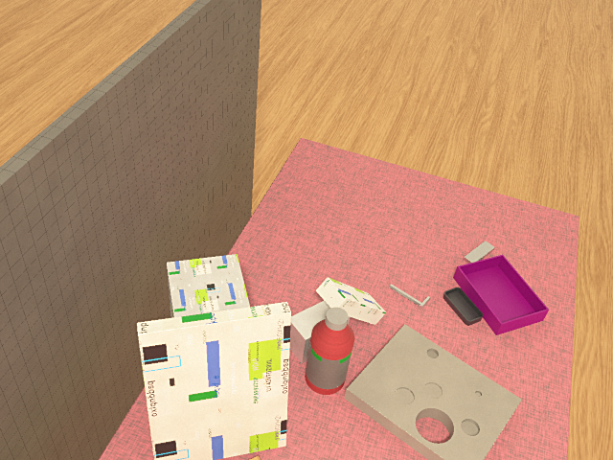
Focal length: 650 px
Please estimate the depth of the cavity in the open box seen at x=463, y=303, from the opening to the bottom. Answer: 0.9cm.
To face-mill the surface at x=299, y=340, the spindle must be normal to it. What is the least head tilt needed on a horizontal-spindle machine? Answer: 1 degree.
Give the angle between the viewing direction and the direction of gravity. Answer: 47 degrees.
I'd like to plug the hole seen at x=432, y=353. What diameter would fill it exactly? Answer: 1.8cm.
